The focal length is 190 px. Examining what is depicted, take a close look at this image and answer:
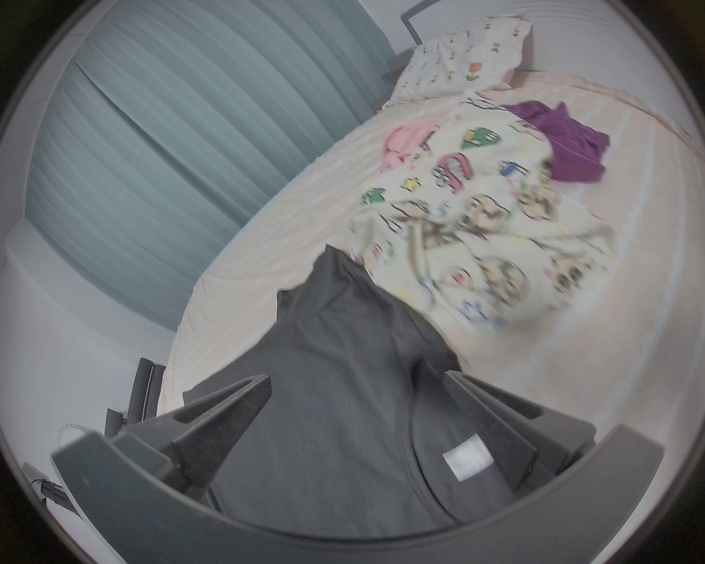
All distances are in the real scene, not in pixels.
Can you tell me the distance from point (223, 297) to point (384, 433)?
0.62m

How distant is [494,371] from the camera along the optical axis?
0.12 metres

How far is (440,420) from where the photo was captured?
0.12m

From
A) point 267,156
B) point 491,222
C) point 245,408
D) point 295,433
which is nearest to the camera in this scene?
point 245,408

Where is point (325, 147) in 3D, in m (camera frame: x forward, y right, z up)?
(1.104, -0.174, 0.896)

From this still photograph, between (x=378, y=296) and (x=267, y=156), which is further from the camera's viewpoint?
(x=267, y=156)

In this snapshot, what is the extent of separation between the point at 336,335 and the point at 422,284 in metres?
0.11

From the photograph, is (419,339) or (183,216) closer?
(419,339)

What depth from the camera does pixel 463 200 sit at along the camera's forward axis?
0.15 meters

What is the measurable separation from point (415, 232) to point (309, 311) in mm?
167

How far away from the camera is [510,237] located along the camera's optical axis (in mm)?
127

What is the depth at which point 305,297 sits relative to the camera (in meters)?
0.27

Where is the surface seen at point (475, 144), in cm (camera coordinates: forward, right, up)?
(15.2, 13.2, 14.6)

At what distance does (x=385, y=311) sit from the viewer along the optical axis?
0.585ft

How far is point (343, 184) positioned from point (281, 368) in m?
0.43

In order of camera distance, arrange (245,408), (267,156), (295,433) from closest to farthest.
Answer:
(245,408) → (295,433) → (267,156)

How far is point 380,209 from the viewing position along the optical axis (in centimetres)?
16.6

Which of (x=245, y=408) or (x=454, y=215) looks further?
(x=454, y=215)

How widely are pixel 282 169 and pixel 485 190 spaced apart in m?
1.33

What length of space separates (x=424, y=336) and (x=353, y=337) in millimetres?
81

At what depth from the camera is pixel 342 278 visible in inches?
9.28

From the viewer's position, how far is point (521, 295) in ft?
0.35

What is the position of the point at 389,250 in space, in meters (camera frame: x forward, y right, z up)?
(0.159, 0.032, 0.027)
